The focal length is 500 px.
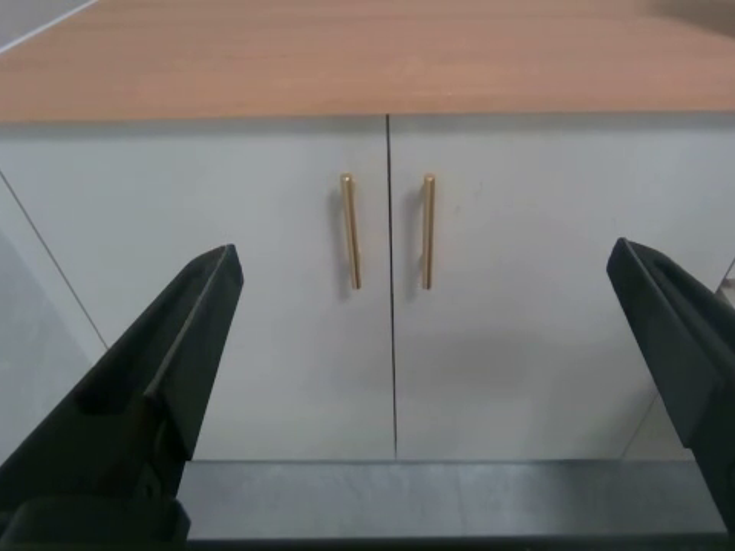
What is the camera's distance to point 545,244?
0.53 meters

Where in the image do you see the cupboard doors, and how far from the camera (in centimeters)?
[545,337], 63.3 centimeters

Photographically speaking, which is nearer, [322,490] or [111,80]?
[111,80]

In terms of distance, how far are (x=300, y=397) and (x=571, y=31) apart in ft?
1.87

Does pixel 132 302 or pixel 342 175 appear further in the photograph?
pixel 132 302

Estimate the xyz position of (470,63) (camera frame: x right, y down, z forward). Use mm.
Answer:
(91, -187, 441)

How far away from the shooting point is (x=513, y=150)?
45.0cm

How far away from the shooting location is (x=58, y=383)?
61.7 centimetres

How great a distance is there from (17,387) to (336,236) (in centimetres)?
38.4

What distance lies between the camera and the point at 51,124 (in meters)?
0.44

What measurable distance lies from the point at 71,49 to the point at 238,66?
170 millimetres

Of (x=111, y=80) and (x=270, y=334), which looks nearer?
(x=111, y=80)

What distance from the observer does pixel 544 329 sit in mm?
624

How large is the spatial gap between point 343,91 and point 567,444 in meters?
0.69

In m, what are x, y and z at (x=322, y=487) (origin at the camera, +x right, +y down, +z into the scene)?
(-0.083, 0.389, 0.920)

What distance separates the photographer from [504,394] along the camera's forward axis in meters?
0.72

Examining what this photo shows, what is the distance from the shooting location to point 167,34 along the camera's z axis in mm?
513

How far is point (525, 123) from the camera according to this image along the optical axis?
432 millimetres
